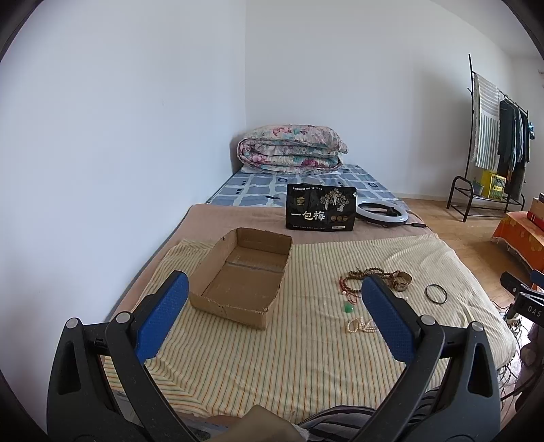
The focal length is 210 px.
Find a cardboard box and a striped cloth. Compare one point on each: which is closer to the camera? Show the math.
Cardboard box: at (237, 281), depth ~ 46.5 cm
Striped cloth: at (301, 367), depth ~ 27.9 cm
Depths: 27.9 < 46.5
Closer to the camera: striped cloth
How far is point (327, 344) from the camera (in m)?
0.32
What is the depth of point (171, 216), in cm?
67.6
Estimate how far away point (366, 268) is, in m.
0.50
